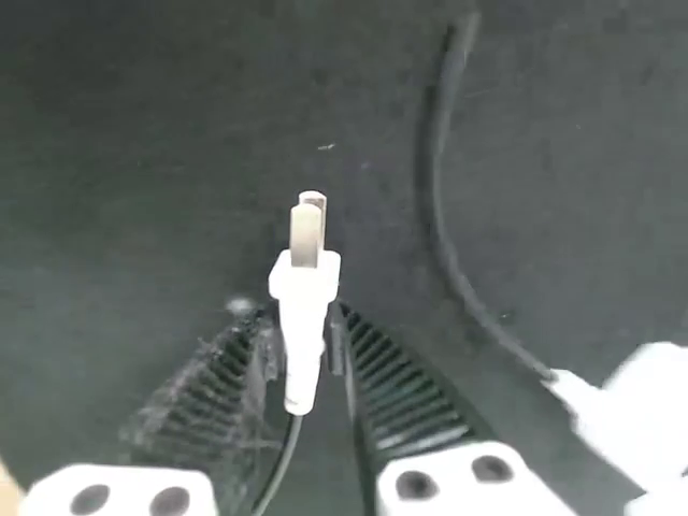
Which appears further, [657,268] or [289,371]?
[657,268]

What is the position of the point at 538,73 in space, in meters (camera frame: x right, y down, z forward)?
(0.060, -0.053, 0.146)

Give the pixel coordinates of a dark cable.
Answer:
(441, 215)

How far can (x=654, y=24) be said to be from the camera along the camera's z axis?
0.156 metres

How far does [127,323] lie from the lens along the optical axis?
0.125 metres

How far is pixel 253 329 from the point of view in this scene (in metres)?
0.114

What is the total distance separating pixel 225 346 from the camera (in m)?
0.107

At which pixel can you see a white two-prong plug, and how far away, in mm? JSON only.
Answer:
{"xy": [306, 282], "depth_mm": 114}

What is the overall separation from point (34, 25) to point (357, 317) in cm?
9.5

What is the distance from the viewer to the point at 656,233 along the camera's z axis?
183 mm

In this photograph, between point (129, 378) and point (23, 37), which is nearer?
point (23, 37)

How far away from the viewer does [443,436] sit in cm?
8.5

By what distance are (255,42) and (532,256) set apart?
0.110m

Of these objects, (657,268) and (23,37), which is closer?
(23,37)

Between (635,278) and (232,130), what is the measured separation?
6.23 inches

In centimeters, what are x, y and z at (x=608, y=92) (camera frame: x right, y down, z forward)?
(8.7, -5.1, 15.7)

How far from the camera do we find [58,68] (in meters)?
0.106

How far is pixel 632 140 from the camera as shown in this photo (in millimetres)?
166

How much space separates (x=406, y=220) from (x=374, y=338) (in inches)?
1.79
